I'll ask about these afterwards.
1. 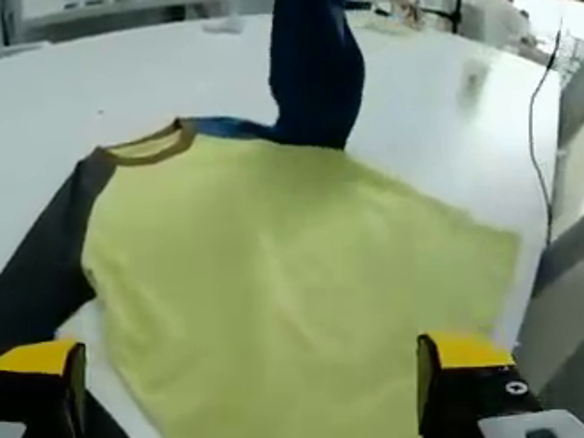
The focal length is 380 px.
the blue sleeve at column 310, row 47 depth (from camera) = 35.3 cm
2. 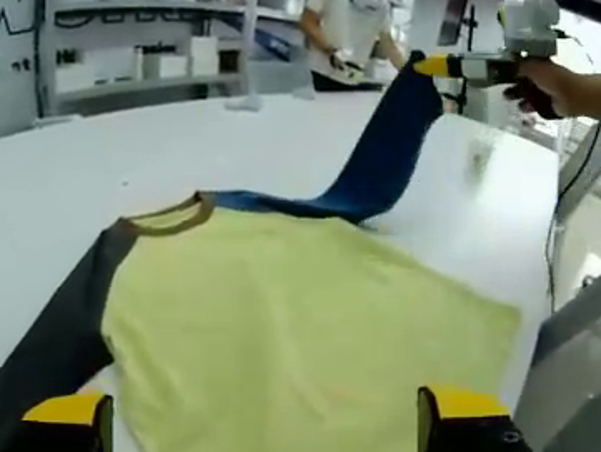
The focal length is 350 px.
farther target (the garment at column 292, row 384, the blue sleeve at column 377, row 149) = The blue sleeve
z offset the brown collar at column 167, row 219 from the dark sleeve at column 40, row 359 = 21.8 cm
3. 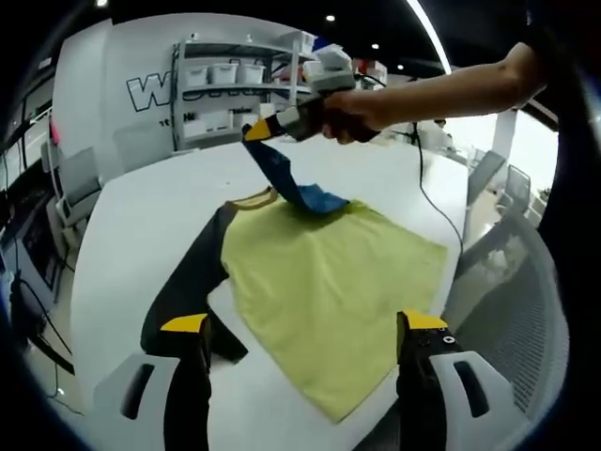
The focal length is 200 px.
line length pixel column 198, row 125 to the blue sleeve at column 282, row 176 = 201.4 cm
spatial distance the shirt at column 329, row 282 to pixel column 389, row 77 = 648.8 cm
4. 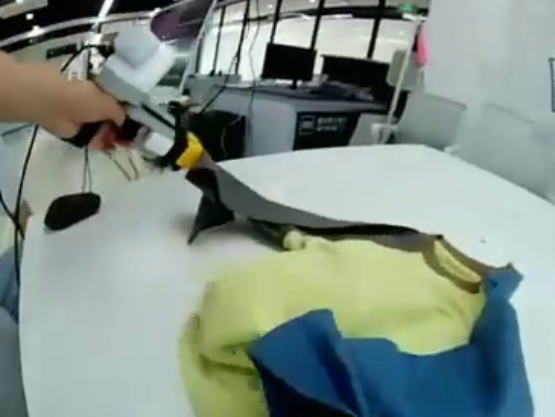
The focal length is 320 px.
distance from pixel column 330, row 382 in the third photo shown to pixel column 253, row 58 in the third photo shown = 342.0 cm
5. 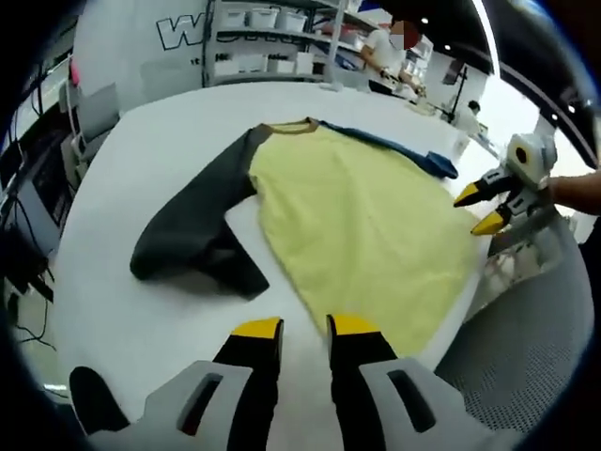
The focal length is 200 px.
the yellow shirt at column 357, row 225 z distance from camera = 21.9 cm
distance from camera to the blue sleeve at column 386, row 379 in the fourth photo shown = 16.9 cm
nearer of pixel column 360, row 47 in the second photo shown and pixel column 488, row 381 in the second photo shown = Pixel column 488, row 381 in the second photo shown
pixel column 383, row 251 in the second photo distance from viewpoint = 42.1 cm
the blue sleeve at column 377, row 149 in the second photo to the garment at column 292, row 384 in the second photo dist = 33.8 cm
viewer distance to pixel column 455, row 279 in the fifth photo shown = 18.6 cm
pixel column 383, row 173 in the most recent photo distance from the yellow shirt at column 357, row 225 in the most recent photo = 15.2 cm
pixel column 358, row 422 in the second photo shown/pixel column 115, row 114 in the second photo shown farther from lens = Pixel column 115, row 114 in the second photo shown
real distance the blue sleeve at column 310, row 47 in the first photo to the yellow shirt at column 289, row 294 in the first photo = 24.1 cm
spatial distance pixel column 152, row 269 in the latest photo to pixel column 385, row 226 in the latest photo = 24.7 cm
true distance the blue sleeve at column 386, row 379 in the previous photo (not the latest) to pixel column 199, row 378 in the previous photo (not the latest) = 13.2 cm
